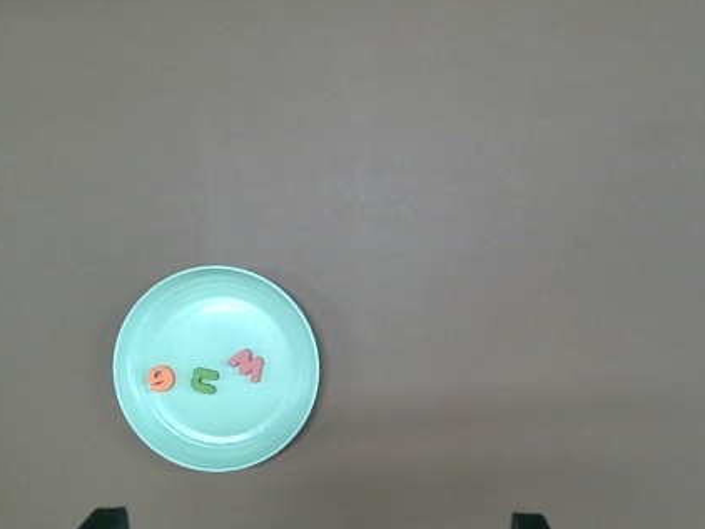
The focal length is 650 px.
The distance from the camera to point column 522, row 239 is 64 cm.
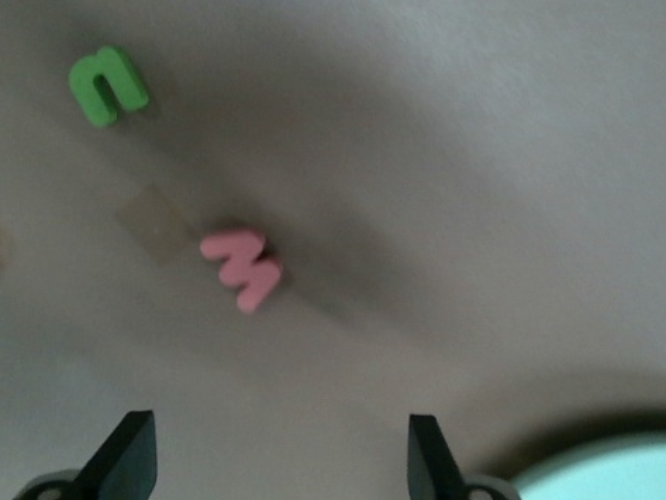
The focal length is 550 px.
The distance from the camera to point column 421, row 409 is 25 cm.
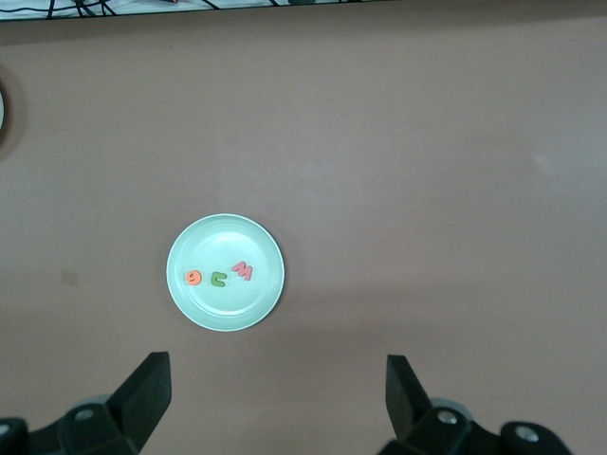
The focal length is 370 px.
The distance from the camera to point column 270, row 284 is 63 cm.
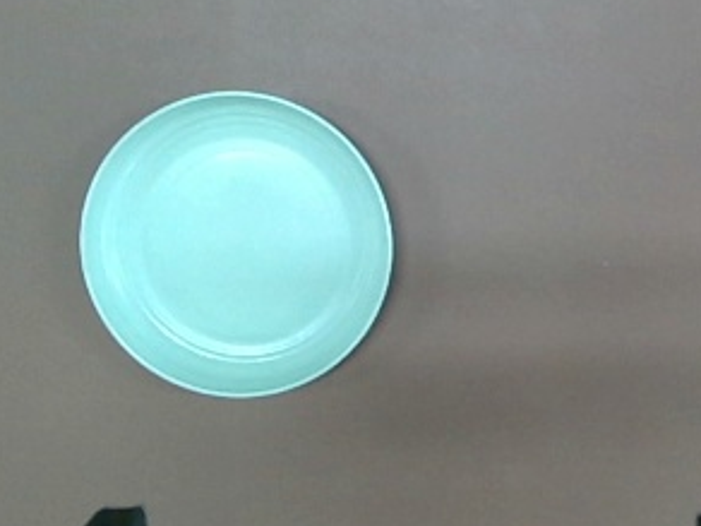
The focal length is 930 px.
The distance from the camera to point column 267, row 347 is 64 cm.
